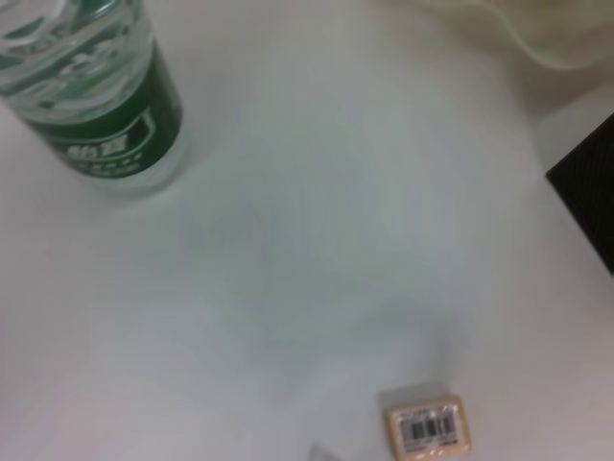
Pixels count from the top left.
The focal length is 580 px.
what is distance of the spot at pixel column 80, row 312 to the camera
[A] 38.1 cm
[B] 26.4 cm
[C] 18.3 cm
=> B
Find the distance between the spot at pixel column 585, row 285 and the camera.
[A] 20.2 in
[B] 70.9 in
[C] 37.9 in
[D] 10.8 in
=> D
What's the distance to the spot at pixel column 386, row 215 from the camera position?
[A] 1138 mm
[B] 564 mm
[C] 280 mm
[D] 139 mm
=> C
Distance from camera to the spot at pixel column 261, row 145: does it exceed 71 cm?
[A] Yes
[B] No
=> B
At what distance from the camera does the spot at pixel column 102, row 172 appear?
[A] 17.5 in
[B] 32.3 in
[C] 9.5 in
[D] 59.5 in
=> C
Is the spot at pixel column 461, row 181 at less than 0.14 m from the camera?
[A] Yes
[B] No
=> B
